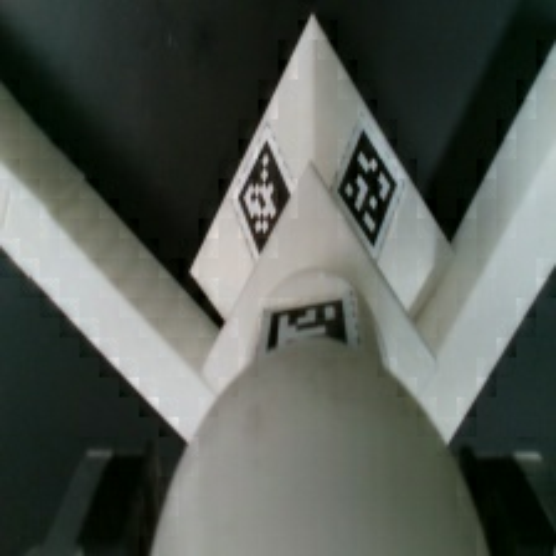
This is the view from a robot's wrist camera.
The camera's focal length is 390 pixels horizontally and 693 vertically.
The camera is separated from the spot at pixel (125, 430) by 22.3 centimeters.
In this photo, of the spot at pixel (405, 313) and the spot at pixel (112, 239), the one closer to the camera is the spot at pixel (405, 313).
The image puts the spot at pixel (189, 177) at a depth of 18.8 centimeters.
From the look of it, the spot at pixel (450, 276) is 16.9 centimeters from the camera.
